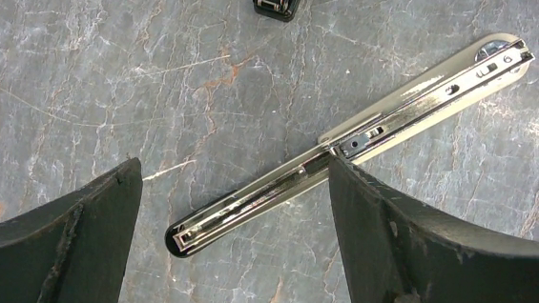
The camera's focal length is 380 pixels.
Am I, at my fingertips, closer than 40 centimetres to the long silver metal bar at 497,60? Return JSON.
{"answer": true}
